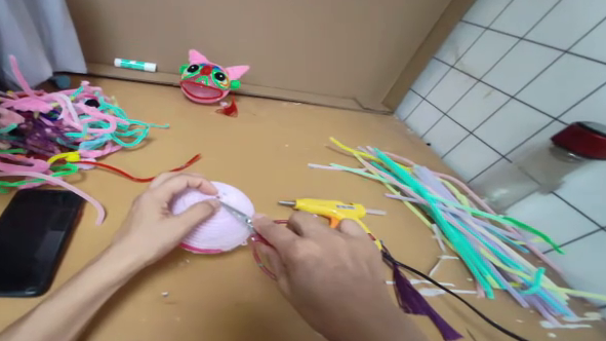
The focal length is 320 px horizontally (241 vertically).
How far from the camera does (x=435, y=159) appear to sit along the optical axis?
0.793 meters

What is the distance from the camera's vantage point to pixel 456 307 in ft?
1.408

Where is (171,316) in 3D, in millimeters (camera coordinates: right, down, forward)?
(-126, 188, 281)

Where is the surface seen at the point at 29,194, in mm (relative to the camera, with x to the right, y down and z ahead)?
(-331, 39, 315)

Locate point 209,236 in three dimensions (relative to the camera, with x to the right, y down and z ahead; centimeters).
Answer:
(-9.2, 8.6, 29.9)

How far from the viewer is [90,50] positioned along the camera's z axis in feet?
2.107

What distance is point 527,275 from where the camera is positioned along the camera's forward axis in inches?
19.61

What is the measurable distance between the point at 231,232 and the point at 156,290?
0.374ft

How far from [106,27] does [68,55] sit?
234 mm

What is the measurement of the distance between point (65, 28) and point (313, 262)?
62.1 cm

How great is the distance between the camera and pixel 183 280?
0.318 m

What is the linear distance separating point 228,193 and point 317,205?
0.605 feet

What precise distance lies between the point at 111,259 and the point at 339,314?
172 mm

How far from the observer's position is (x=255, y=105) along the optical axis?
744 mm

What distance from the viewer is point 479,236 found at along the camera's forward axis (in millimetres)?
541

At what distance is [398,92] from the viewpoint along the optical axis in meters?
0.955

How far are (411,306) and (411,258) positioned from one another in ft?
0.284

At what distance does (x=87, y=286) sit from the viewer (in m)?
0.205
